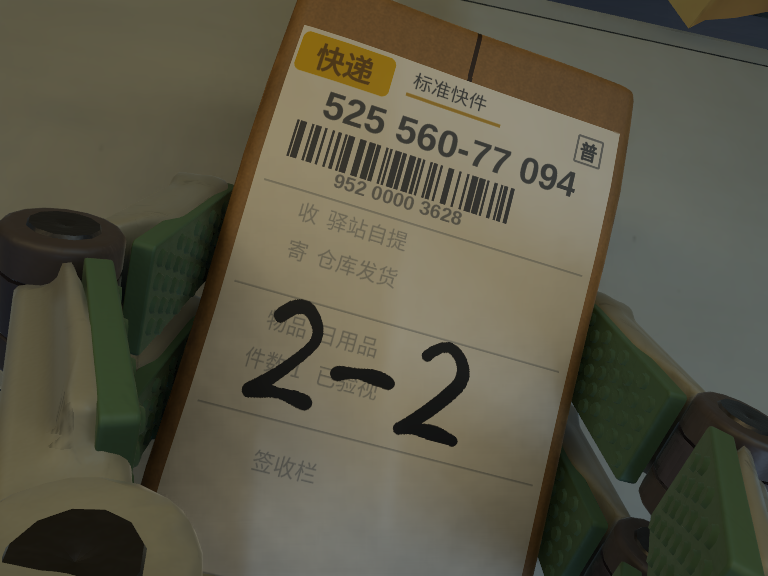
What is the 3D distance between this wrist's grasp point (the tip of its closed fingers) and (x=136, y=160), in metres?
0.11

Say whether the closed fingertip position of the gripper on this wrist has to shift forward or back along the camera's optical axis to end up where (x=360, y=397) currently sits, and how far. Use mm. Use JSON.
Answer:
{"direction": "back", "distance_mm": 21}

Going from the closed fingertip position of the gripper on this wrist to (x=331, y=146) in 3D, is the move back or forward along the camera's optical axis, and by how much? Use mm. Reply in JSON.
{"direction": "back", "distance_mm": 17}

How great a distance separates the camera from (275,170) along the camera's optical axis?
0.358ft

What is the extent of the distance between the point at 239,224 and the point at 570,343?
72 mm

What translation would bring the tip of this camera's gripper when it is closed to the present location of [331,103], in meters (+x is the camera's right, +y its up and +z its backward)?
(-0.010, 0.052, 0.017)

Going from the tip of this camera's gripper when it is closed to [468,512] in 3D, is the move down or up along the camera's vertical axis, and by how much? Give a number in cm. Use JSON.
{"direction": "down", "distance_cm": 3.0}

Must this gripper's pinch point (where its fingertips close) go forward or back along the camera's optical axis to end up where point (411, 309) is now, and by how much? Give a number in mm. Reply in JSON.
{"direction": "back", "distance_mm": 18}

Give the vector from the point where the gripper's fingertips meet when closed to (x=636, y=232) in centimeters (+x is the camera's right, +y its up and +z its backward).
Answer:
(9.1, 3.5, -6.9)

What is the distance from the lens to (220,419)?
10.4cm

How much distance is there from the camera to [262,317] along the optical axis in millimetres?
106

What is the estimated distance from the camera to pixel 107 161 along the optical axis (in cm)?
17.3

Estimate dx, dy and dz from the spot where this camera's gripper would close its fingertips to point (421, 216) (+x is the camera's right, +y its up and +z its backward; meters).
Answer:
(0.008, 0.029, 0.016)

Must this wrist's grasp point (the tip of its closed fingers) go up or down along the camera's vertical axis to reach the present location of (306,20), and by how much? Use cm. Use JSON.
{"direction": "up", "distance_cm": 6.9}

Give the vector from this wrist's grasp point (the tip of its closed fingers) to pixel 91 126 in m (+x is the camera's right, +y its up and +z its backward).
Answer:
(-0.092, 0.065, -0.045)

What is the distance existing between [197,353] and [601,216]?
8.8cm

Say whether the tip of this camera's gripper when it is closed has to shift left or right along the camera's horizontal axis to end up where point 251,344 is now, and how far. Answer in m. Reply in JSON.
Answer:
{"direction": "left", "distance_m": 0.025}

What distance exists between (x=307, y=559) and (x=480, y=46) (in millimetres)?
110

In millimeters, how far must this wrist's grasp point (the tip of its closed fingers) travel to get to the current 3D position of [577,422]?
53

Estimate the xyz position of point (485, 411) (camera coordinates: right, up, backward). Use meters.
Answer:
(0.020, -0.025, -0.111)
